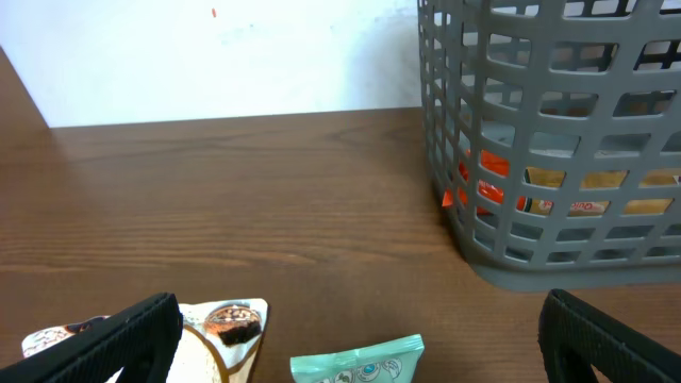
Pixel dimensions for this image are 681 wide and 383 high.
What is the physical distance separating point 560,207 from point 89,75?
0.694 meters

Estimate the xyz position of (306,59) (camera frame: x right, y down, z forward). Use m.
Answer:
(-0.057, -0.214, 0.553)

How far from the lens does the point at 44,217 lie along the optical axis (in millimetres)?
399

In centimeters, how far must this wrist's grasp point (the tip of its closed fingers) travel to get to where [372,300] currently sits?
19.5

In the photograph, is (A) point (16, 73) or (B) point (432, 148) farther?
(A) point (16, 73)

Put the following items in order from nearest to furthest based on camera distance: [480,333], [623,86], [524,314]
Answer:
1. [524,314]
2. [623,86]
3. [480,333]

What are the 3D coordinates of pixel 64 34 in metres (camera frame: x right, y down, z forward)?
(-0.436, -0.247, 0.535)

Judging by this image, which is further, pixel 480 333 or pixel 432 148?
pixel 432 148

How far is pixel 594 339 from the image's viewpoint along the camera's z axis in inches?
2.57

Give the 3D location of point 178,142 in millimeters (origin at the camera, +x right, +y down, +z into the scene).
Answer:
(-258, -79, 540)

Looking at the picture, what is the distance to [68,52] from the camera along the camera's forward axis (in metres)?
0.551

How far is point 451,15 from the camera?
219 mm

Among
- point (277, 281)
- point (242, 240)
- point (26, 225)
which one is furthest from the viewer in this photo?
point (26, 225)

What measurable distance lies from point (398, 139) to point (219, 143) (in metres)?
0.270

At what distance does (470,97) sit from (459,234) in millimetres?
136

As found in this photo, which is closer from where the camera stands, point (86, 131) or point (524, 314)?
point (524, 314)

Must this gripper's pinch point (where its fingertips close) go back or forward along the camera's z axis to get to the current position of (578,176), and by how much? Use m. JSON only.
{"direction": "forward", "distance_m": 0.094}

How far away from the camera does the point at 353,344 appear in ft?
0.823

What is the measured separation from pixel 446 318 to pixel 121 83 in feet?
2.031

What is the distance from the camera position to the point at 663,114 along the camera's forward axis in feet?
0.541

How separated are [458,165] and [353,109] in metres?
0.369

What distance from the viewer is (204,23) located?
52.5 cm

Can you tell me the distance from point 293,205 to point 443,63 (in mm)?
216

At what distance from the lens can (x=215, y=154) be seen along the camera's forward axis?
0.500 m

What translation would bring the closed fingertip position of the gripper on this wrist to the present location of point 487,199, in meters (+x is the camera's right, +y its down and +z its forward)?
(0.098, -0.029, 0.134)

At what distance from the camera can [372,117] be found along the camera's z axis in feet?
1.883

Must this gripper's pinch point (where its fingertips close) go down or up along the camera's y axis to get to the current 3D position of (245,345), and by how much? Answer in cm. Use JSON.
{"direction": "down", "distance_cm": 7.7}
